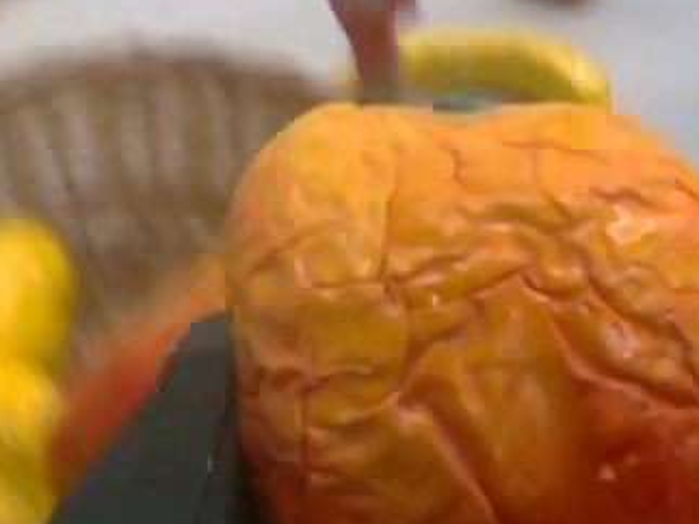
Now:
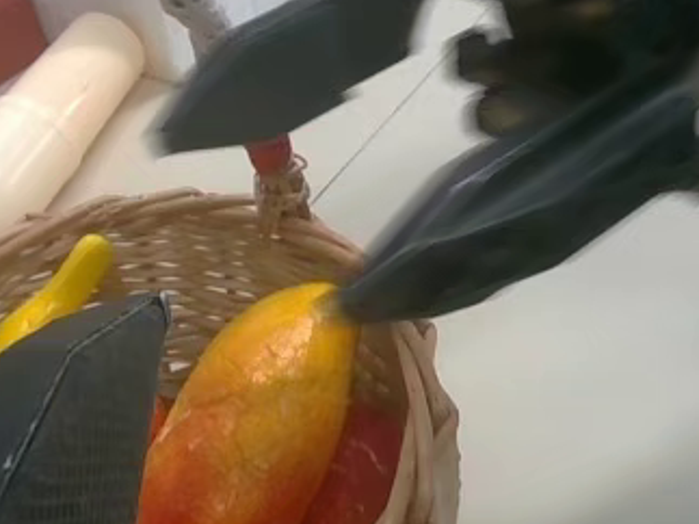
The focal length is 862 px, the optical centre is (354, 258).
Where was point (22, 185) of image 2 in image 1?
out of view
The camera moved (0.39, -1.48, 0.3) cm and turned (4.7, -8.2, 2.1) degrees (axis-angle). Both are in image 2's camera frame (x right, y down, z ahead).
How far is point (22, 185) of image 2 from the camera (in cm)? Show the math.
Same point in image 1: out of view, so can't triangulate
Depth by eye: about 47.2 cm
